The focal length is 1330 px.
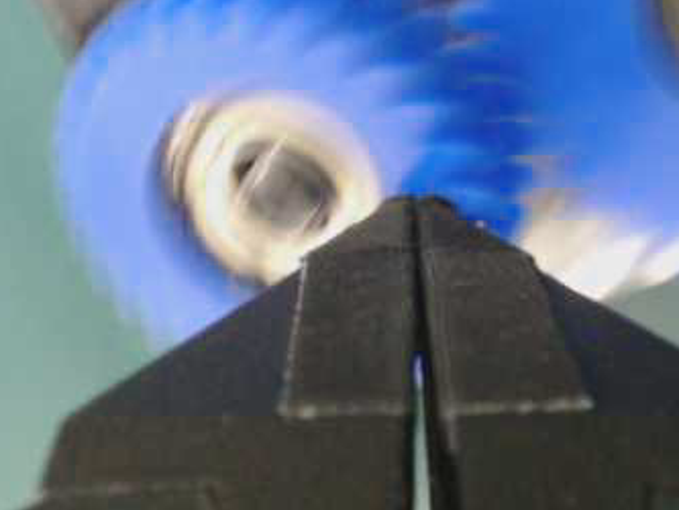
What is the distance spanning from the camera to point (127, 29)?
0.16 meters

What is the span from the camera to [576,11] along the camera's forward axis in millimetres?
157

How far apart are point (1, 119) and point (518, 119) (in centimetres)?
11.9

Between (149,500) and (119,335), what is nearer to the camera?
(149,500)

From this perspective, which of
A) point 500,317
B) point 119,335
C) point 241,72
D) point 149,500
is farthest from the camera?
point 119,335

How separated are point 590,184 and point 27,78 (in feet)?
0.39

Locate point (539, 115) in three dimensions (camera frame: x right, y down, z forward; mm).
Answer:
(25, -17, 164)

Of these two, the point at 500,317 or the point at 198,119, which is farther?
the point at 198,119

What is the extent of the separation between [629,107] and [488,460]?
84mm

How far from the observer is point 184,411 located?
0.09 m

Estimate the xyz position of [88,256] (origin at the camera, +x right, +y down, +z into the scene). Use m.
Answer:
(-0.048, 0.000, 0.257)

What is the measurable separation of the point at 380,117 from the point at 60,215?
0.358 ft

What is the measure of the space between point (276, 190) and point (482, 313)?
67 mm

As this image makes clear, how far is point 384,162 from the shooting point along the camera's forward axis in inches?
6.74

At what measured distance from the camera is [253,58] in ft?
0.52

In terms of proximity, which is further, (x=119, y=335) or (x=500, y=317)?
(x=119, y=335)

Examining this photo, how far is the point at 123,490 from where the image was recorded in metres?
0.08

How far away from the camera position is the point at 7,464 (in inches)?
11.15

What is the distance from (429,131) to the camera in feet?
0.54

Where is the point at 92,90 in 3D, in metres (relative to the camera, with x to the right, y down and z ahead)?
(-0.031, -0.020, 0.165)

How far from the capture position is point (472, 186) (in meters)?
0.17

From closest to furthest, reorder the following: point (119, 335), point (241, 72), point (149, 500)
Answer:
1. point (149, 500)
2. point (241, 72)
3. point (119, 335)
